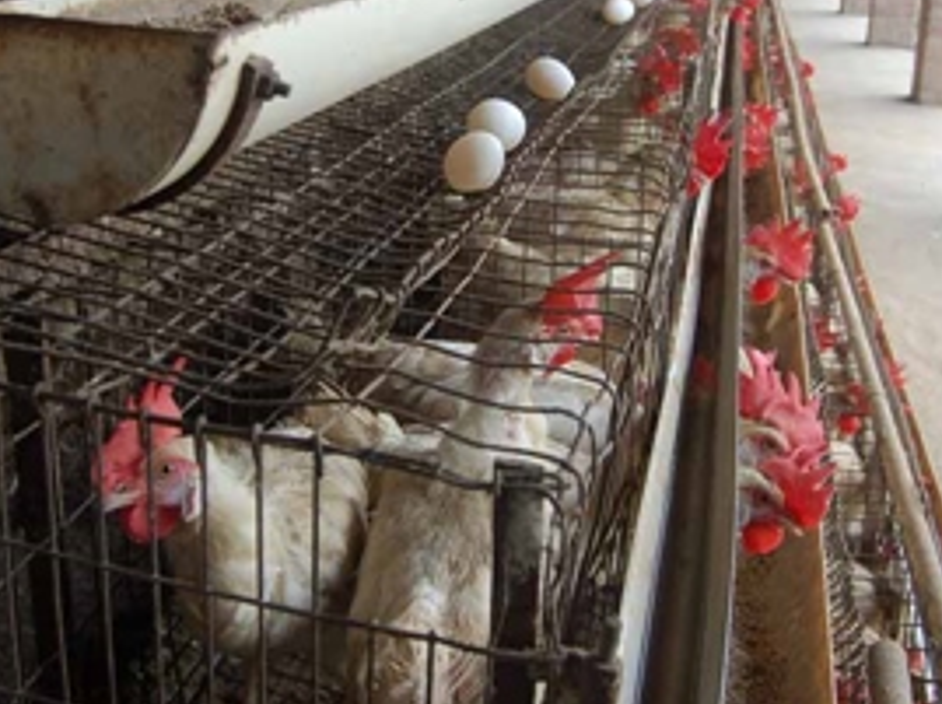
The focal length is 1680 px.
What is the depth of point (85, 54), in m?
1.000
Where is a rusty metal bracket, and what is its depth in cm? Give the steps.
Location: (232, 127)
Endpoints: (138, 211), (274, 71)
Span in the image = √((274 - 138)² + (211 - 71)²) = 195 px
True span ≈ 12.1 cm
Depth = focal length × true span / span in the image = 1680 × 12.1 / 195 = 104.2 cm
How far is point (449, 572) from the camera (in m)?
1.401
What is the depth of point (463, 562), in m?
1.409
